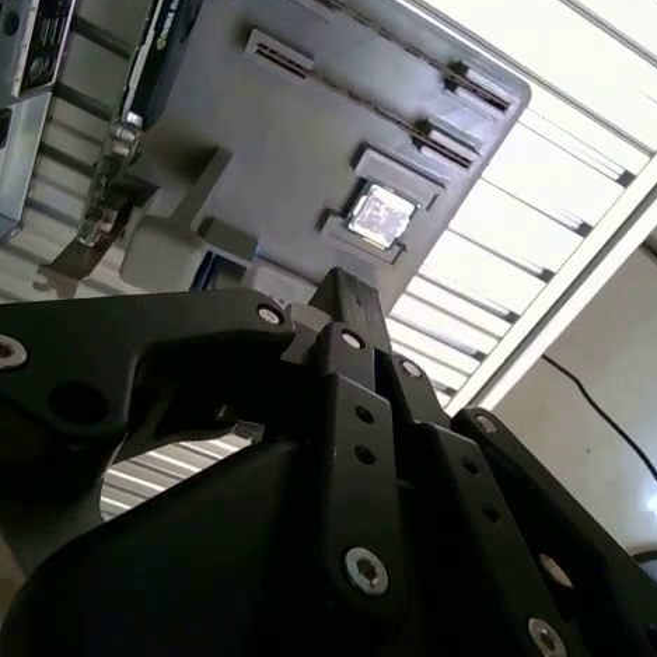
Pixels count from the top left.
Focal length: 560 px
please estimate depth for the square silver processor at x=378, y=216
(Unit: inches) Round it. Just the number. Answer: 14
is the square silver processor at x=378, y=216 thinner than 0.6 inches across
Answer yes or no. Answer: no
